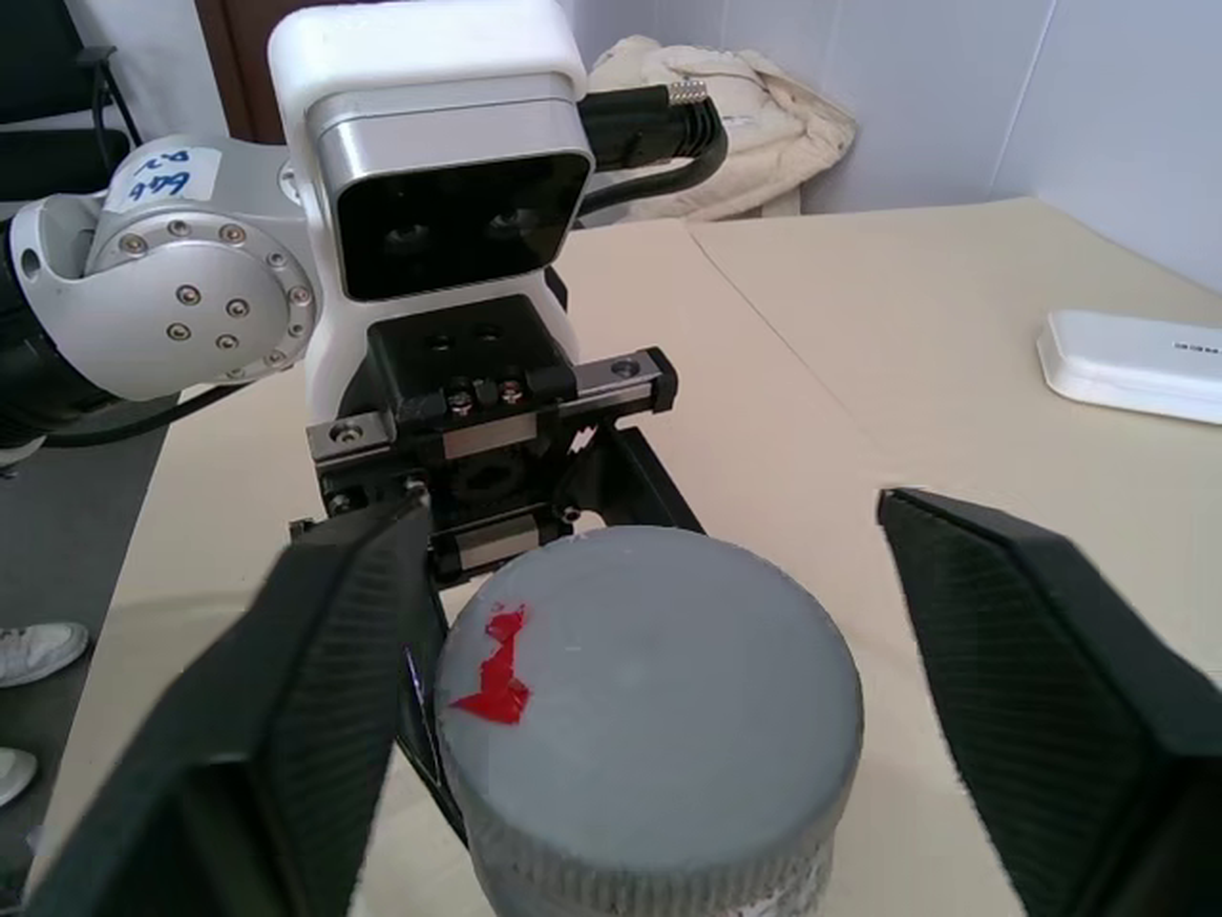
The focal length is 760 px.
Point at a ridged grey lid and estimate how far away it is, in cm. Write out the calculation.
Location: (650, 717)
Edges: (436, 721), (863, 721)
Span in the image = 863 - 436 = 427 px
Actual span ~ 4.8 cm
Distance = focal length * actual span / span in the image = 760 * 4.8 / 427 = 8.5 cm
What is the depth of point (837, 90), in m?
0.986
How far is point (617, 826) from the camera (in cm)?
7.4
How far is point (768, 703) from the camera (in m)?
0.085
